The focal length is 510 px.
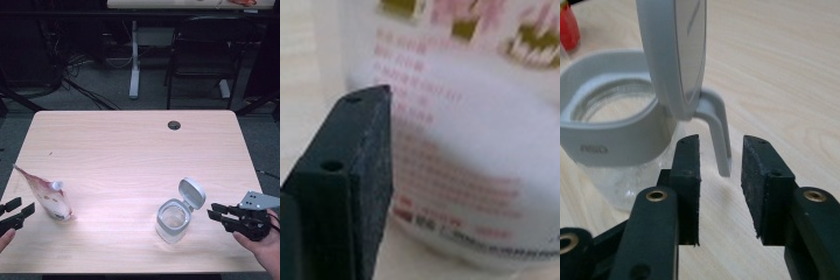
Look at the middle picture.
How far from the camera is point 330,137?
92 mm

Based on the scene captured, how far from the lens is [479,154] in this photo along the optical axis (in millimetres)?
157

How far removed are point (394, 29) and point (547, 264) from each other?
0.134 meters

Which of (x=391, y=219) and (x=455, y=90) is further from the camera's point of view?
(x=391, y=219)

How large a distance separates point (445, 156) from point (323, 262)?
0.269ft

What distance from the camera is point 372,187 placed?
96 millimetres

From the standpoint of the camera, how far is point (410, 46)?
13.6 centimetres

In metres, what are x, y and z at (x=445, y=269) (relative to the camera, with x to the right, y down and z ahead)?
(0.011, 0.054, 0.216)

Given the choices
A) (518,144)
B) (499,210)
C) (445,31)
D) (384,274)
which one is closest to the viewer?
(445,31)

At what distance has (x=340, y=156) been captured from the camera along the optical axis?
8.6 cm

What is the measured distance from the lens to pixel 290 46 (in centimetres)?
28.5

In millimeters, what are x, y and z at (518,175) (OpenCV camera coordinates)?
(32, 11, 160)

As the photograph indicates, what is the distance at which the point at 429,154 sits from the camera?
0.538 ft

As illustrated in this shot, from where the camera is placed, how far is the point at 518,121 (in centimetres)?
14.5

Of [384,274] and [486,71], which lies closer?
[486,71]

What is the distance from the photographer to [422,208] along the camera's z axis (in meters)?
0.191

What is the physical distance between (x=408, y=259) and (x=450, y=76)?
0.104 m

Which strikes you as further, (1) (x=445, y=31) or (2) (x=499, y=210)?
(2) (x=499, y=210)

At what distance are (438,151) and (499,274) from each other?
81mm

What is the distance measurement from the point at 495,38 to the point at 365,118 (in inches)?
1.79

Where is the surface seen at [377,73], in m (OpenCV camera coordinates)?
(-0.012, -0.019, 0.149)

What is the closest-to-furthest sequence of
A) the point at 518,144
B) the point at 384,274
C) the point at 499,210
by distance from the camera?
the point at 518,144 → the point at 499,210 → the point at 384,274

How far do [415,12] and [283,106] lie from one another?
14.7 cm
